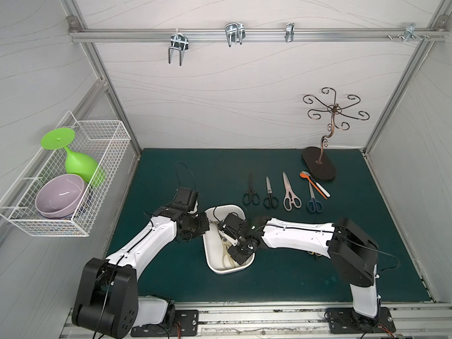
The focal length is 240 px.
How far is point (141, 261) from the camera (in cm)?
48.3
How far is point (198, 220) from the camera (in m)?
0.785
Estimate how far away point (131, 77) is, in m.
0.958
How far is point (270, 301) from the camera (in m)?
0.811
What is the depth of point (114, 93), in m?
0.997
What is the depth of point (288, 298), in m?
0.799
